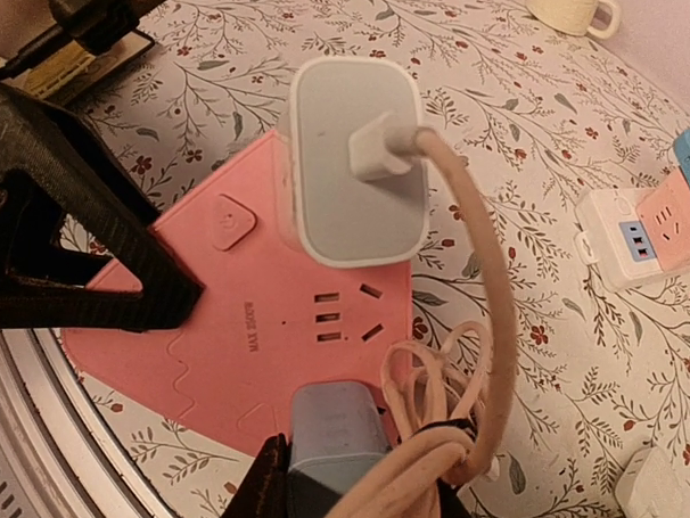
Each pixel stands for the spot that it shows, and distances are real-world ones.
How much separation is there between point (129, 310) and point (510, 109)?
357 millimetres

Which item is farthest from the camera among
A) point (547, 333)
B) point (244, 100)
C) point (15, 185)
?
point (244, 100)

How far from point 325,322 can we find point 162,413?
6.2cm

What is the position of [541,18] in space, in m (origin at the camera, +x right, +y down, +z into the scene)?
(0.273, -0.331, 0.419)

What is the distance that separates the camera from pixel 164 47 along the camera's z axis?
35.7cm

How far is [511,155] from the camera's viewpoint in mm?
304

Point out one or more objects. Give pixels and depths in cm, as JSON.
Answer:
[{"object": "flat pink socket block", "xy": [260, 327], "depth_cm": 11.1}]

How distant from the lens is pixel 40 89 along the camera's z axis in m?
0.265

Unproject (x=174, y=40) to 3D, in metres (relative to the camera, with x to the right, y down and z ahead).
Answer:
(-0.192, -0.248, 0.363)

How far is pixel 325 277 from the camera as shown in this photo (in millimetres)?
113

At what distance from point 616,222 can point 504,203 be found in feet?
0.300

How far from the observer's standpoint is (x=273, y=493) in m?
0.069

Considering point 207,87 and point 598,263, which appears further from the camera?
point 207,87

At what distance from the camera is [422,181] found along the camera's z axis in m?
0.081

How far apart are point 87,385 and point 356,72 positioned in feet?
0.813

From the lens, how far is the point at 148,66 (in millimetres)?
342

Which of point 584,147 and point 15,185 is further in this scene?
point 584,147

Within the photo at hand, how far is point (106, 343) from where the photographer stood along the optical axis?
3.96 inches
